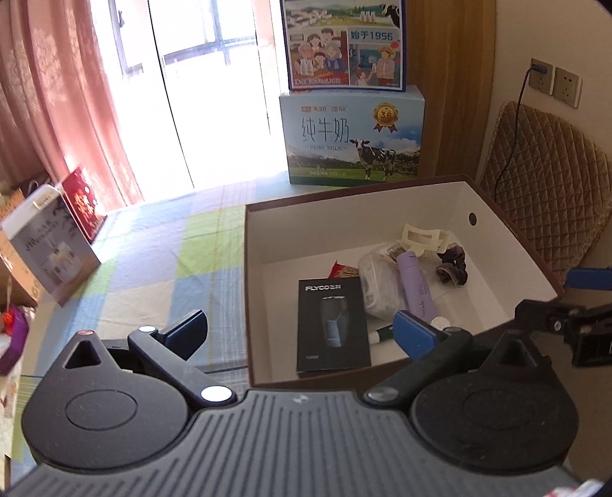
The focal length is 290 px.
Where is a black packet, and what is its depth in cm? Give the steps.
Position in the image: (332, 328)
Endpoints: (298, 328), (366, 324)
Size in pixels = √((366 - 298)² + (328 - 324)²) = 68 px
True size ≈ 7.8 cm
Depth = focal length · true size / size in pixels = 290 · 7.8 / 68 = 33.3 cm
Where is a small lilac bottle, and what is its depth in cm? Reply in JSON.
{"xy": [421, 306], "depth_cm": 33.9}
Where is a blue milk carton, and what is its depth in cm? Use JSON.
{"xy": [343, 138], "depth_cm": 52.7}
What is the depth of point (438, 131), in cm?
71.0
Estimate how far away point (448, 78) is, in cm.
60.0
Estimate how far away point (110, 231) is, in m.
0.57
